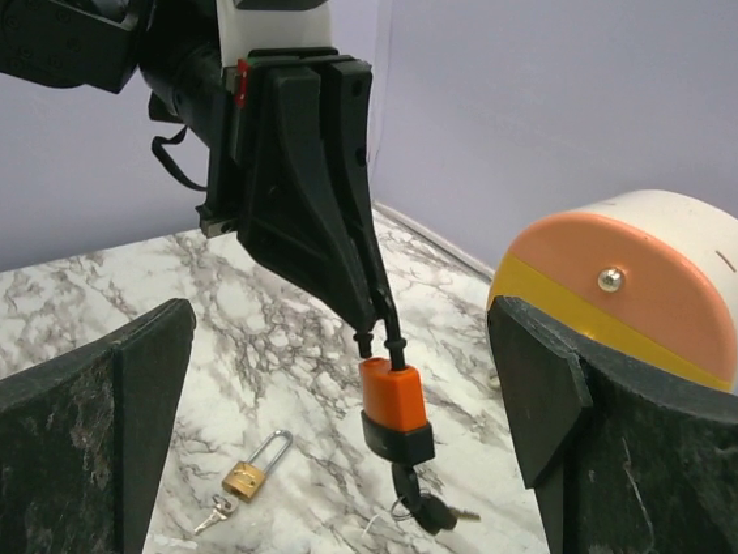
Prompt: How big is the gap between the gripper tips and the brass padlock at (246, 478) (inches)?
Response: 14.5

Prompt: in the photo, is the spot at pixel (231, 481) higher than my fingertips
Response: no

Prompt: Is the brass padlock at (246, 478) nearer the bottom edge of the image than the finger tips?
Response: yes

